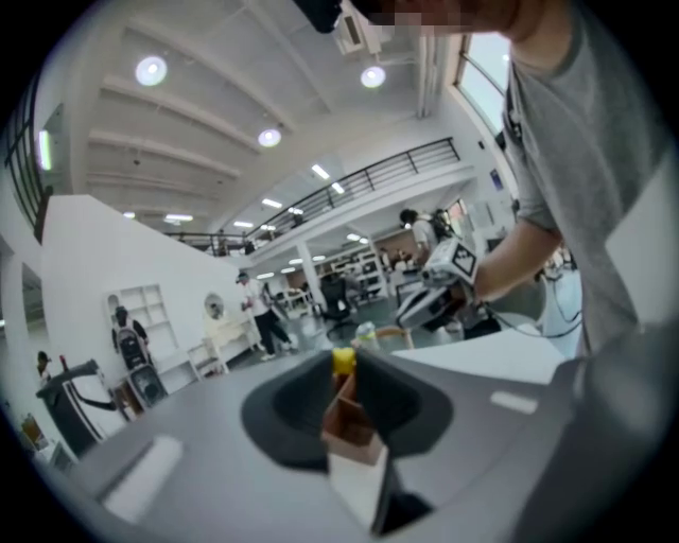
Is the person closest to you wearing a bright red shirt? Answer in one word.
No

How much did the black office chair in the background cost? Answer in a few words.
Can't tell from the photo.

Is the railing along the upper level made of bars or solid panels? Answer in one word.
Bars

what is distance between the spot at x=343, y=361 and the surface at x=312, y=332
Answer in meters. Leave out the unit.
3.74

